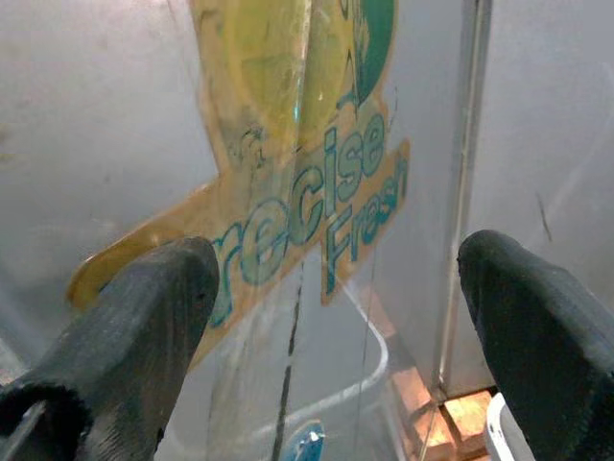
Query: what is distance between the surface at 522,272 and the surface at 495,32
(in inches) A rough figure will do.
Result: Roughly 15 in
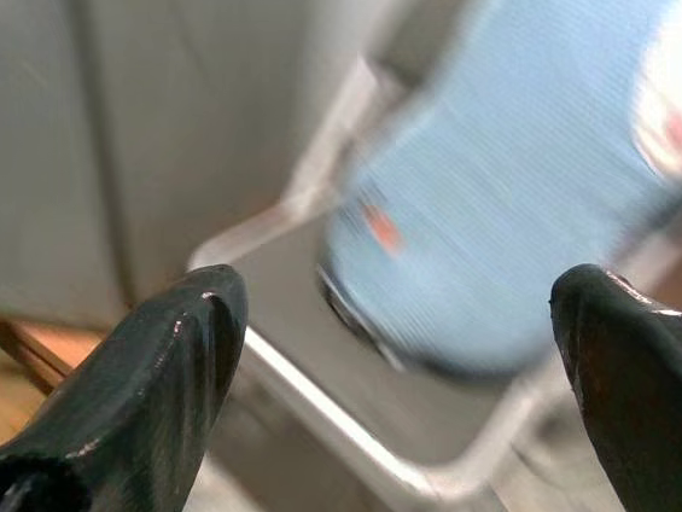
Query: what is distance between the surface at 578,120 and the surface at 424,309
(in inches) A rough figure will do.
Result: Roughly 9 in
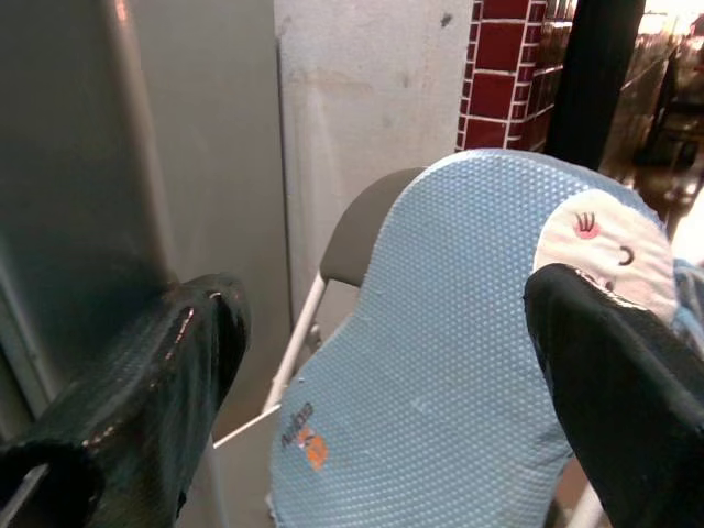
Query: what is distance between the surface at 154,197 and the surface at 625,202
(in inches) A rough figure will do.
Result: Roughly 16 in
